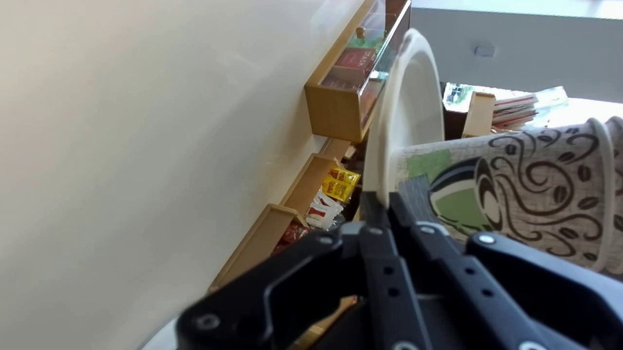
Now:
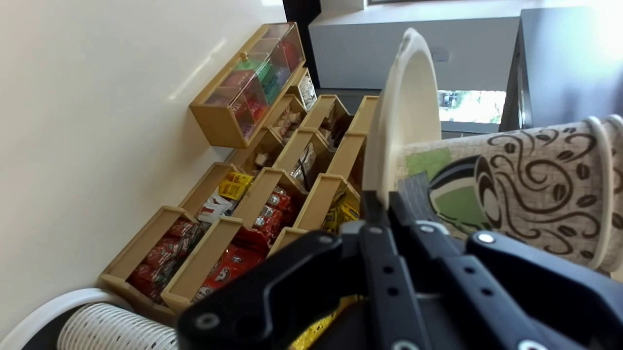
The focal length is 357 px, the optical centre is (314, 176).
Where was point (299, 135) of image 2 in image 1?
hidden
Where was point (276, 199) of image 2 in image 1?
hidden
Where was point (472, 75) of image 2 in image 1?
[515, 75]
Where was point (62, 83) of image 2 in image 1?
[206, 44]
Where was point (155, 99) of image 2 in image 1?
[279, 75]
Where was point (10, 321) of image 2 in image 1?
out of view
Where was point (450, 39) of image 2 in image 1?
[500, 35]
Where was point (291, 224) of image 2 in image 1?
hidden
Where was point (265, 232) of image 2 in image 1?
hidden
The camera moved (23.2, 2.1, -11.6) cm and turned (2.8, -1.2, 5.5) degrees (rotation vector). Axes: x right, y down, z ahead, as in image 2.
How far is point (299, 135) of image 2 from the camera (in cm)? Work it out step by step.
Match in image 1: hidden, so can't triangulate
Estimated depth ≈ 87.1 cm
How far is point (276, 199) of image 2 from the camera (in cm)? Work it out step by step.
Match in image 1: hidden, so can't triangulate
Estimated depth ≈ 72.6 cm
